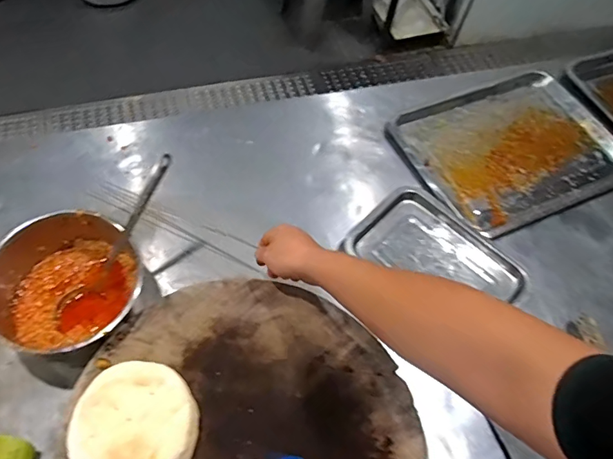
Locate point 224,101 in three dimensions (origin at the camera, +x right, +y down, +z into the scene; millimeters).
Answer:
(-341, -530, 1942)

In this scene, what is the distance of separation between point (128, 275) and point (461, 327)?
0.457 meters

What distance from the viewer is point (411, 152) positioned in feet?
2.847

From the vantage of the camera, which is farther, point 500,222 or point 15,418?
point 500,222

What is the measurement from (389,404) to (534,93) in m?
0.739

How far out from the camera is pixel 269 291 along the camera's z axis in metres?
0.630

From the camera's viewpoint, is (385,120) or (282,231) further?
(385,120)

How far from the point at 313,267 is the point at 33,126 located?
5.561 ft

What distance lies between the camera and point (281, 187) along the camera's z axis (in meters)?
0.834

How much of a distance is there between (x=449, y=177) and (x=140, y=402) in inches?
25.03

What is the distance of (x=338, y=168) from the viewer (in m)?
0.859

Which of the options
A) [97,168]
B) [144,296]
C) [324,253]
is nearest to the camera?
[324,253]

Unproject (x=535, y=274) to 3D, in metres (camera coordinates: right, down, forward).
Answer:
(0.364, 0.072, 0.784)

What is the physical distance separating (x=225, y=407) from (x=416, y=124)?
0.621 m

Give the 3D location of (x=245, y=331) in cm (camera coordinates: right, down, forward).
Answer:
(-7.9, 12.9, 59.8)

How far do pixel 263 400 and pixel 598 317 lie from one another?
0.538 m

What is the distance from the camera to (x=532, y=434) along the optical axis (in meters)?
0.358

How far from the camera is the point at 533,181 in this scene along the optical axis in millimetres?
881

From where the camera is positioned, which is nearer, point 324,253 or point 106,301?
point 324,253

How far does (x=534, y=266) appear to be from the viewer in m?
0.786

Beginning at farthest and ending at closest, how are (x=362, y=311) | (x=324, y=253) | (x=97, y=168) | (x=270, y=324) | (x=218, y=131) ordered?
(x=218, y=131)
(x=97, y=168)
(x=270, y=324)
(x=324, y=253)
(x=362, y=311)

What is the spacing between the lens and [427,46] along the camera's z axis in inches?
90.73

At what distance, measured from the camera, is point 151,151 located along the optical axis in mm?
824
